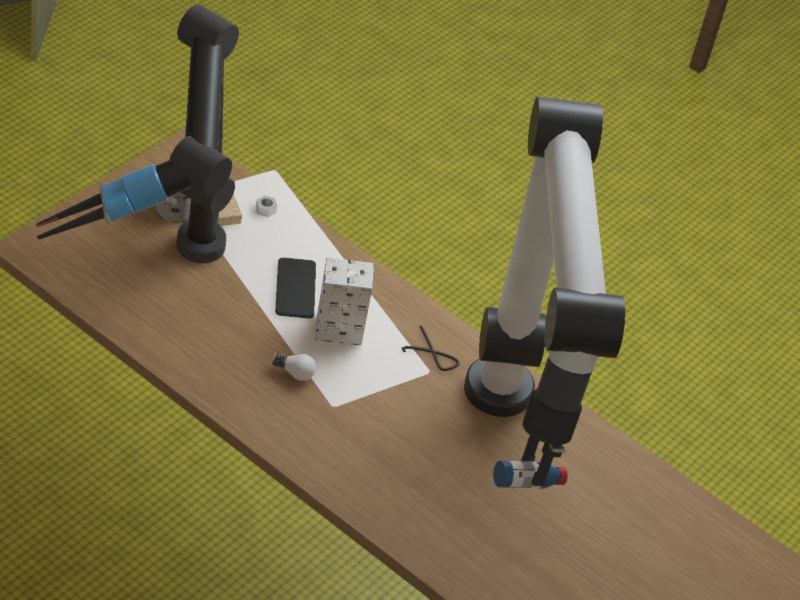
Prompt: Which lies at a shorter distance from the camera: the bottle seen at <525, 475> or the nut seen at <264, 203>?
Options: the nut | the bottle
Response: the bottle

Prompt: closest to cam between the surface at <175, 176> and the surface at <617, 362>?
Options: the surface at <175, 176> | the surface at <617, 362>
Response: the surface at <175, 176>

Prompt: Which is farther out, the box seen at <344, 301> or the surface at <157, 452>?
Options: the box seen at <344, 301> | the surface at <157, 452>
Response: the surface at <157, 452>

